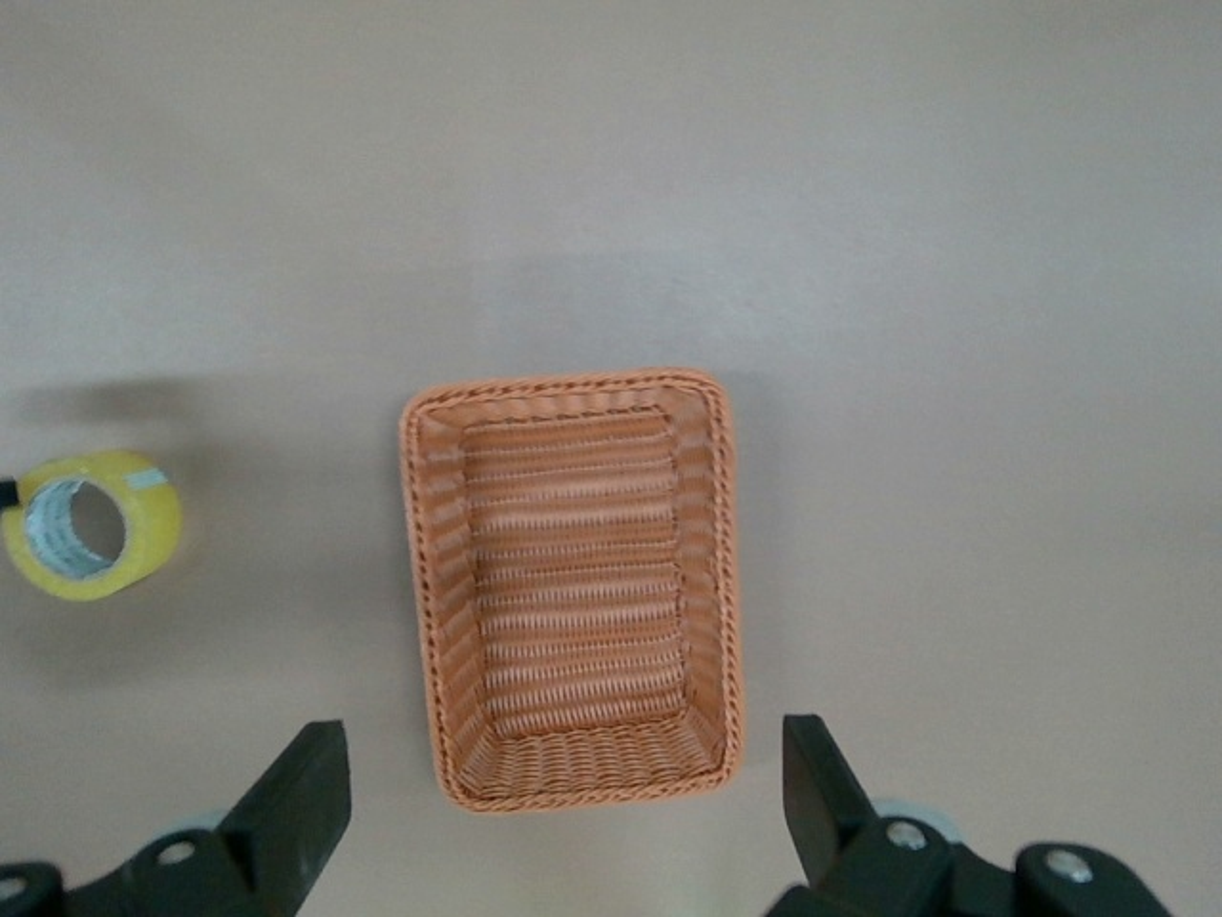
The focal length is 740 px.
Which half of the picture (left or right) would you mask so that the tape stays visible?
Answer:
right
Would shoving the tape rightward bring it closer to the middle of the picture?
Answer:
yes
